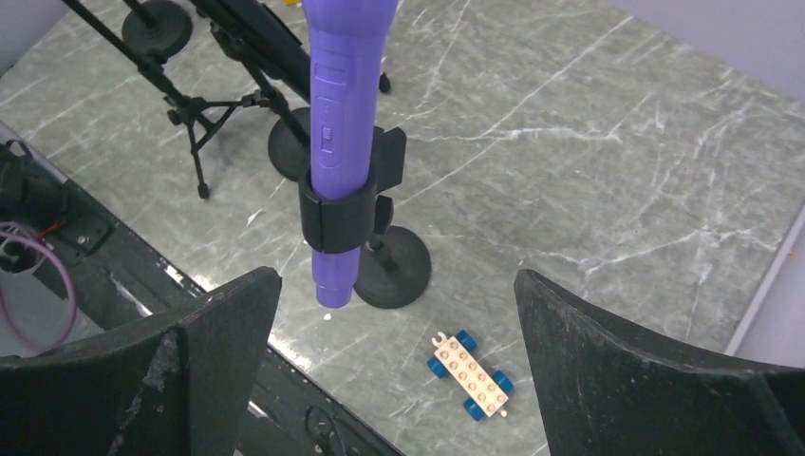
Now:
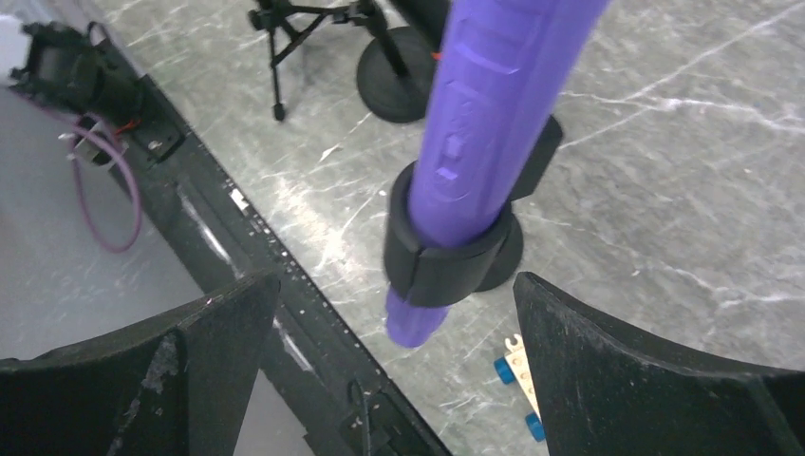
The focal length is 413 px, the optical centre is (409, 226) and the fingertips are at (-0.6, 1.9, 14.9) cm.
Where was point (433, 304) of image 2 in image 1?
[340, 249]
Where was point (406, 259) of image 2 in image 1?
[314, 213]
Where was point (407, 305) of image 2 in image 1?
[325, 260]
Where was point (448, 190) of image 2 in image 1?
[330, 160]
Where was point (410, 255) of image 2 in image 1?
[315, 205]
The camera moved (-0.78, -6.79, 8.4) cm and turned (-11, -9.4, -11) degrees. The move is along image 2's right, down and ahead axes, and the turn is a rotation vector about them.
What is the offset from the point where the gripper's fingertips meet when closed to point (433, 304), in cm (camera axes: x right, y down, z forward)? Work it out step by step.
Match in image 1: (340, 249)
Lens distortion: small
Corrected for the turn = (340, 249) rotated by (11, 9.4, 11) degrees = (412, 163)
Parallax in y = 163 - 304 = -141 px
Pixels from centre = 163 - 226 = -63 px
Depth = (focal length * move down - pixels from centre * move ahead) / parallax = (413 * (-6.79) - (-63) * 8.4) / (-141) = (-2804.27 - (-529.2)) / (-141) = -2275.07 / (-141) = 16.1 cm
Right of the camera = (x - centre x) * depth / focal length = (433 - 409) * 16.1 / 413 = 0.9 cm
Down from the camera = (y - centre y) * depth / focal length = (304 - 226) * 16.1 / 413 = 3.0 cm
From the fingertips = (right, down, depth) - fingertips = (0.9, 3.0, 16.1) - (-0.6, 1.9, 14.9) = (1.5, 1.1, 1.2) cm
Would the fingertips close on that exact spot? maybe
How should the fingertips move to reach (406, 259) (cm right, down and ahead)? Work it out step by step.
Match in image 1: (314, 213)
Lens distortion: small
Corrected for the turn = (314, 213) rotated by (11, 9.4, 11) degrees = (393, 122)
Parallax in y = 122 - 259 = -137 px
Pixels from centre = 122 - 226 = -104 px
Depth = (focal length * move down - pixels from centre * move ahead) / parallax = (413 * (-6.79) - (-104) * 8.4) / (-137) = (-2804.27 - (-873.6)) / (-137) = -1930.67 / (-137) = 14.1 cm
Right of the camera = (x - centre x) * depth / focal length = (406 - 409) * 14.1 / 413 = -0.1 cm
Down from the camera = (y - centre y) * depth / focal length = (259 - 226) * 14.1 / 413 = 1.1 cm
From the fingertips = (right, down, depth) - fingertips = (-0.1, 1.1, 14.1) - (-0.6, 1.9, 14.9) = (0.5, -0.8, -0.8) cm
Would the fingertips close on that exact spot? maybe
